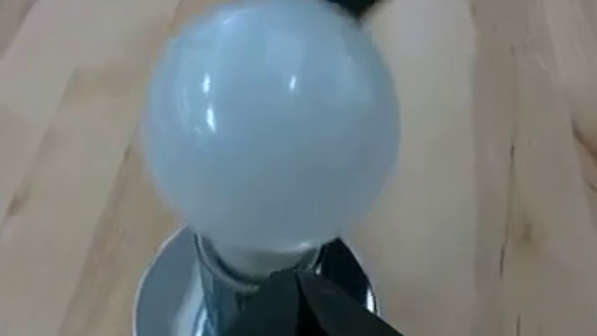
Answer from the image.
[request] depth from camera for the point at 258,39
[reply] 103mm or so.
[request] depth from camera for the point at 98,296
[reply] 222mm or so.
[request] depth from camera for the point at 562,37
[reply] 348mm or so.
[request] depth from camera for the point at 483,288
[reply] 242mm or so.
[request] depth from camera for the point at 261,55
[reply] 101mm or so.
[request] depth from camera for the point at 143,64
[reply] 307mm or so.
